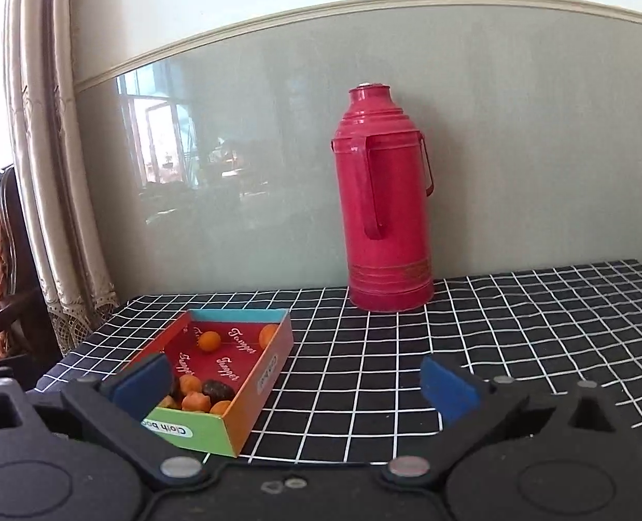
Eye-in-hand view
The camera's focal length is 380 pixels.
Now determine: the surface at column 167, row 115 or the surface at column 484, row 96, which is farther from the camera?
the surface at column 167, row 115
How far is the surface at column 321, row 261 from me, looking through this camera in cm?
77.0 cm
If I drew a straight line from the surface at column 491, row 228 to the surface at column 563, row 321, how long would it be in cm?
25.8 cm
